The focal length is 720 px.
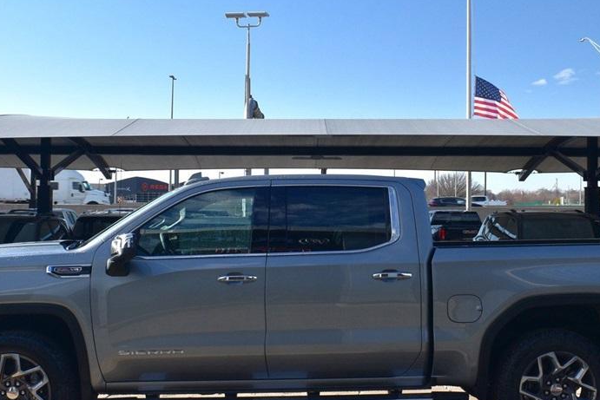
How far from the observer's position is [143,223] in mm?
5314

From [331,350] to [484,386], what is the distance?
117 cm

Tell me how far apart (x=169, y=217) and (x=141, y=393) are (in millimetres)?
1313

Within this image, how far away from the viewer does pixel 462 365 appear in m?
5.27

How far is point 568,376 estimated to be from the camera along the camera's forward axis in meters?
5.31

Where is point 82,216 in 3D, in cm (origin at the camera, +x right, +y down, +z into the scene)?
(-395, 30, 1298)

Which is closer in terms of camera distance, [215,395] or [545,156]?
[215,395]

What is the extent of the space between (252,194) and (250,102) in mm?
13021

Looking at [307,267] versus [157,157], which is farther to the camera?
[157,157]

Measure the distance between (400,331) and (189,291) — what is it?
1.55m

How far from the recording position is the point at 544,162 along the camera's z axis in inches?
666

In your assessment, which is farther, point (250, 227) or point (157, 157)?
point (157, 157)

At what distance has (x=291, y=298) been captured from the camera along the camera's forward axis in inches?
203

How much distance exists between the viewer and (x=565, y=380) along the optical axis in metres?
5.31

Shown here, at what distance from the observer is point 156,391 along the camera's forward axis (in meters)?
5.24

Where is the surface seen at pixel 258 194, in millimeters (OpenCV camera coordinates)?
(-318, -39, 5464)

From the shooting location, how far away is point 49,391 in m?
5.18

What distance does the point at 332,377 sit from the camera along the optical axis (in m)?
5.28

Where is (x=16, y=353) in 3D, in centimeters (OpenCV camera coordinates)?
(-205, 111, 519)

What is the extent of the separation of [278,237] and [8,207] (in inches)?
1670

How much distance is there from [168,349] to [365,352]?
4.67ft
